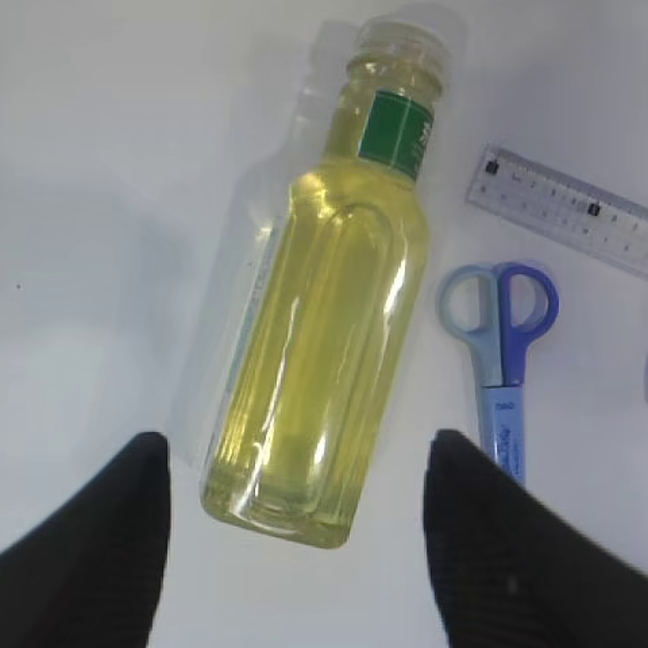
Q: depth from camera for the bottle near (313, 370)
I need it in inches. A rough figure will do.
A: approx. 10 in
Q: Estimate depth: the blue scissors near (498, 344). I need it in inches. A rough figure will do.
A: approx. 12 in
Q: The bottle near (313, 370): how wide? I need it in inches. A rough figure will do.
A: approx. 2 in
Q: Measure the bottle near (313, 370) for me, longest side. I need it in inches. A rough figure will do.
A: approx. 8 in
